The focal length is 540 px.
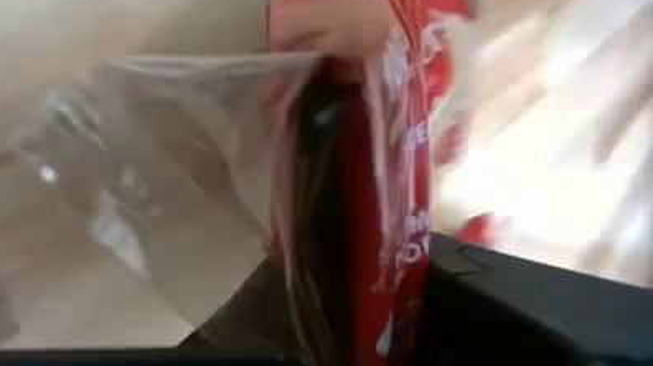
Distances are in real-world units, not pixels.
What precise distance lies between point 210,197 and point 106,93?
3.7 centimetres

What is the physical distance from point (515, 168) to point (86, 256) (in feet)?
0.722

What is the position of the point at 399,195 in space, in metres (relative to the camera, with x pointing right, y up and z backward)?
(0.010, -0.002, -0.074)

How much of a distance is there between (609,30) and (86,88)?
352mm

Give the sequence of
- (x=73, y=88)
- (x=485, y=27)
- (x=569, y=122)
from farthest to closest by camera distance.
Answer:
(x=569, y=122) > (x=485, y=27) > (x=73, y=88)

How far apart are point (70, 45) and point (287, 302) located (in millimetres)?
64

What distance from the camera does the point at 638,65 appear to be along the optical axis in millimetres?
428

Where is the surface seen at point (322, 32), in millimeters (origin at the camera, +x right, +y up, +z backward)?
(-1, 25, -87)

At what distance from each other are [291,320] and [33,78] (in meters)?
0.065

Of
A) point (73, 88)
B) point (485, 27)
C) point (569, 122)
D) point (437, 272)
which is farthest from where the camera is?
point (569, 122)

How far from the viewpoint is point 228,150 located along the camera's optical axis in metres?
0.128

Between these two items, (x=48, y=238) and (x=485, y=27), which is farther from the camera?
(x=485, y=27)

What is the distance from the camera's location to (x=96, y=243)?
0.107 meters

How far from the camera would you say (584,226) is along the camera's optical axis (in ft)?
1.274

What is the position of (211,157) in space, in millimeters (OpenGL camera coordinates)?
(-27, 6, -126)

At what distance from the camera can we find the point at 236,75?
118 mm

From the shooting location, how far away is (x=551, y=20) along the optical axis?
0.906 ft

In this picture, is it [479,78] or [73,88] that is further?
[479,78]

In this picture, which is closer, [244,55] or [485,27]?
[244,55]

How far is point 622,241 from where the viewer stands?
48.6 centimetres

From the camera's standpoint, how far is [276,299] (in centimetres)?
7.0

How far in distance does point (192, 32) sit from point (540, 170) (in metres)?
0.237

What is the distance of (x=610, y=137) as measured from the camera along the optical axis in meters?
0.402
